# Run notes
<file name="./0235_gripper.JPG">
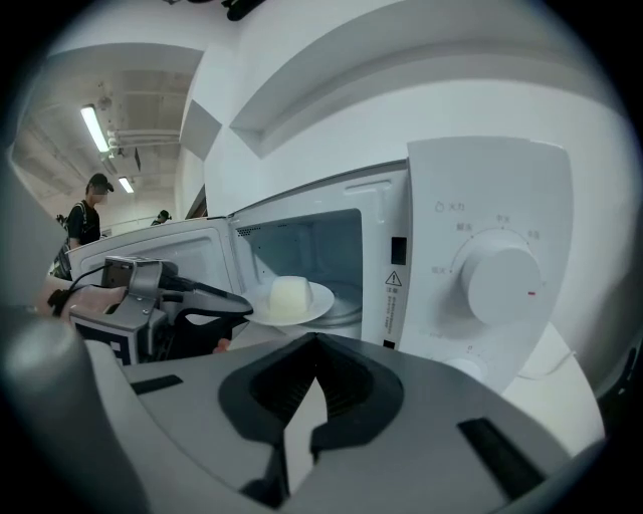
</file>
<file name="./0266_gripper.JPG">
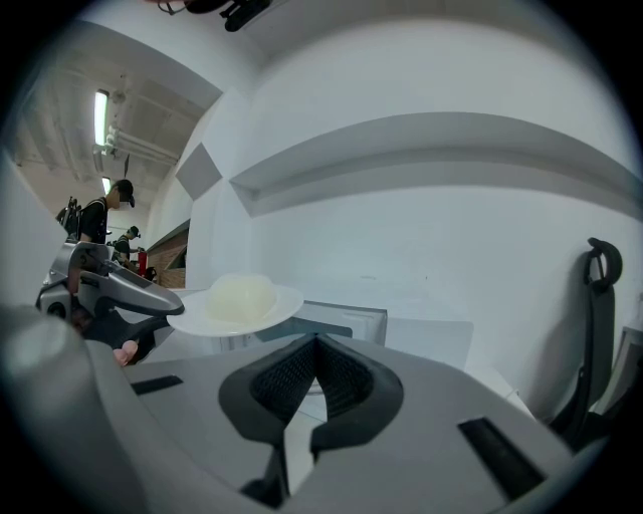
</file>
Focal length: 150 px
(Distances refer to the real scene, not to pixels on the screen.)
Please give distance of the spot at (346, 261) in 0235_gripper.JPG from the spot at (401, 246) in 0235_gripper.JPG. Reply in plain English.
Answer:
Roughly 325mm in a straight line.
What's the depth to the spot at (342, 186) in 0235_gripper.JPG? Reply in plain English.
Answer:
126mm or so.
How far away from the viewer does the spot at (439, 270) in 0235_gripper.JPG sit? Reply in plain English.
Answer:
Depth: 67mm.
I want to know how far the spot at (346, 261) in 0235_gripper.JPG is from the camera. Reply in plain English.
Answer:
Maybe 431mm.
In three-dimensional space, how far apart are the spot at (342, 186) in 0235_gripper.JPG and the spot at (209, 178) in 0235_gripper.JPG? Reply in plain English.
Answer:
About 912mm, straight-line.
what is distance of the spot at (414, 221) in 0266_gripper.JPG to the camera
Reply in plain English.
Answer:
412mm.
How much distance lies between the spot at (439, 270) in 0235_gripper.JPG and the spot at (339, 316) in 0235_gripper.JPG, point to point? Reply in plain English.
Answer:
roughly 201mm
